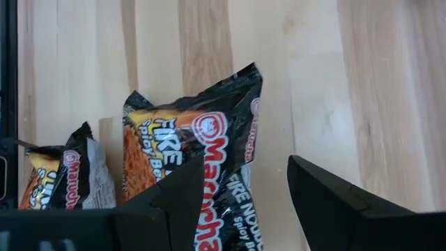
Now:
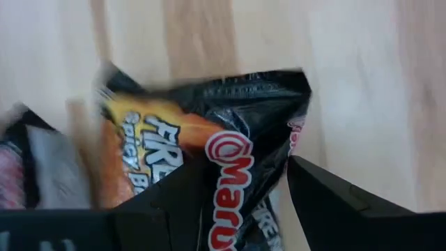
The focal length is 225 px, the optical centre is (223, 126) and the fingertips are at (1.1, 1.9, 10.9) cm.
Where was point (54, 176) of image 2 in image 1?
[97, 174]
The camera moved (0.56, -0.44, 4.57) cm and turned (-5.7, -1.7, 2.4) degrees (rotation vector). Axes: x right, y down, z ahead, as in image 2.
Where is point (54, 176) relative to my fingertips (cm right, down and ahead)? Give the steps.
In image 1: (97, 174)
Lens distortion: small
Without the rotation = (97, 174) rotated by (5.7, 1.7, -2.4) degrees = (109, 155)
Parallax in x = 109 - 54 = 55 px
Pixels from centre = 109 - 223 = -114 px
Depth = (focal length × move right - pixels from centre × move ahead) / parallax = (225 × 0.56 - (-114) × 4.57) / 55 = (126 - (-520.98)) / 55 = 646.98 / 55 = 11.8 cm
Right of the camera ≈ -9.0 cm
Down from the camera ≈ 2.7 cm
Offset = (right, down, depth) - fingertips = (-9.0, 2.7, 11.8) - (1.1, 1.9, 10.9) = (-10.1, 0.8, 0.9) cm
Between the fingers? no
